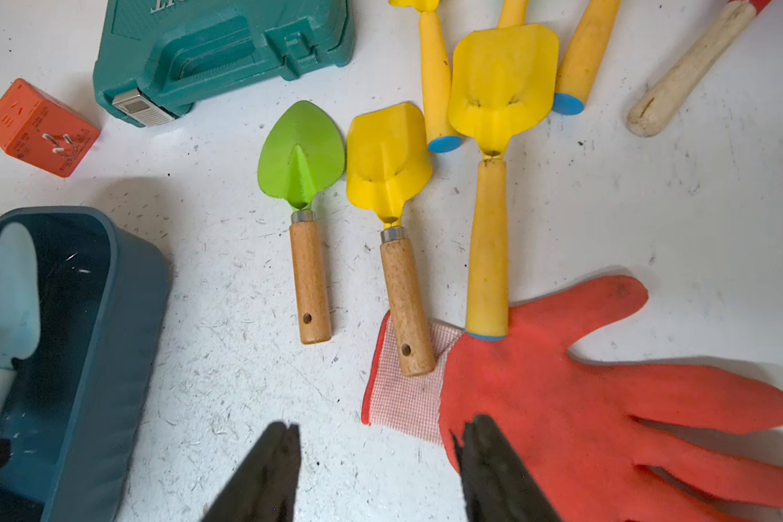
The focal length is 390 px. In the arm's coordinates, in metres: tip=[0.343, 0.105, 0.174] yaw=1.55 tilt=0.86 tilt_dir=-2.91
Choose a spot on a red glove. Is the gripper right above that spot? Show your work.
Red glove: pixel (567, 409)
Where the gripper would land: (443, 406)
Error right in the image ~ 0.068 m
Error up in the image ~ 0.000 m
Image right, in the arm's axes = (cos(yaw), sin(yaw)) = (cos(1.55), sin(1.55)) = (0.021, 1.000)
Image up, in the arm's axes = (-sin(yaw), cos(yaw)) = (-1.000, 0.021)
Move = error right * image right + error up * image up = 0.068 * (0.021, 1.000) + 0.000 * (-1.000, 0.021) = (0.001, 0.068) m
Goal = tip + move = (0.343, 0.105) + (0.001, 0.068) = (0.344, 0.173) m
Length of the move = sqrt(0.001**2 + 0.068**2) = 0.068 m
Lined up (within 0.02 m)? 0.068 >= 0.02, so no
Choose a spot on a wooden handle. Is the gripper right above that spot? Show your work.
Wooden handle: pixel (651, 115)
Where the gripper would land: (443, 406)
Error right in the image ~ 0.137 m
Error up in the image ~ 0.158 m
Image right, in the arm's axes = (cos(yaw), sin(yaw)) = (cos(1.55), sin(1.55)) = (0.021, 1.000)
Image up, in the arm's axes = (-sin(yaw), cos(yaw)) = (-1.000, 0.021)
Move = error right * image right + error up * image up = 0.137 * (0.021, 1.000) + 0.158 * (-1.000, 0.021) = (-0.155, 0.140) m
Goal = tip + move = (0.343, 0.105) + (-0.155, 0.140) = (0.188, 0.245) m
Length of the move = sqrt((-0.155)**2 + 0.140**2) = 0.209 m
Lined up (within 0.02 m)? 0.209 >= 0.02, so no
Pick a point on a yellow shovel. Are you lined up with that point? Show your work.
Yellow shovel: pixel (506, 61)
Where the gripper would land: (443, 406)
Error right in the image ~ 0.056 m
Error up in the image ~ 0.200 m
Image right, in the arm's axes = (cos(yaw), sin(yaw)) = (cos(1.55), sin(1.55)) = (0.021, 1.000)
Image up, in the arm's axes = (-sin(yaw), cos(yaw)) = (-1.000, 0.021)
Move = error right * image right + error up * image up = 0.056 * (0.021, 1.000) + 0.200 * (-1.000, 0.021) = (-0.199, 0.060) m
Goal = tip + move = (0.343, 0.105) + (-0.199, 0.060) = (0.144, 0.165) m
Length of the move = sqrt((-0.199)**2 + 0.060**2) = 0.208 m
Lined up (within 0.02 m)? 0.208 >= 0.02, so no
